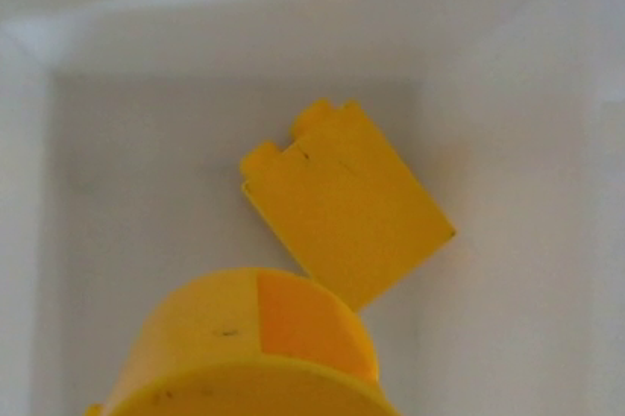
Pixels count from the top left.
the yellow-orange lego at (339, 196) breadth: 3 centimetres
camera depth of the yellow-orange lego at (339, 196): 13 centimetres
